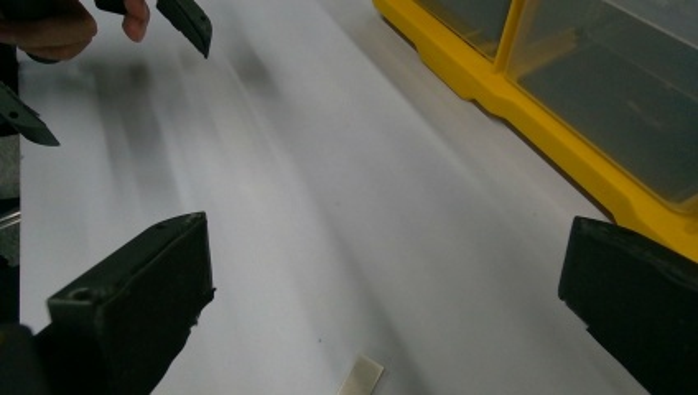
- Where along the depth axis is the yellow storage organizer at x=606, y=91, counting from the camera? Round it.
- 6 inches.
